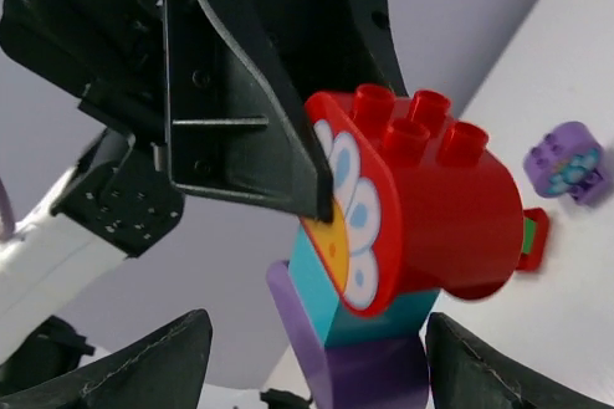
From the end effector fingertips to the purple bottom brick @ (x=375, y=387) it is 32 mm.
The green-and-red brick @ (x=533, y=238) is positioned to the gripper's right.
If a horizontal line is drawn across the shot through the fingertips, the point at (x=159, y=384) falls below it.
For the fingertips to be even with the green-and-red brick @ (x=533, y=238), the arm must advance 223 mm.
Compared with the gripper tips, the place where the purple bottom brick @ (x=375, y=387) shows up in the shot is lower.
